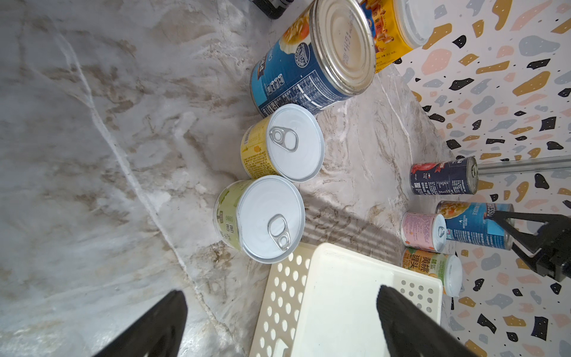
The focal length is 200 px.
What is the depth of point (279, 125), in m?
0.192
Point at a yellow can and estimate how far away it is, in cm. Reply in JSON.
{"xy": [282, 146], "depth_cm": 19.2}
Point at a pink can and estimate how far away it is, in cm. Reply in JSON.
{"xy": [423, 228], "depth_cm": 41.2}
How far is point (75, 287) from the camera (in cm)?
15.1
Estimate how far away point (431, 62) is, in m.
0.460
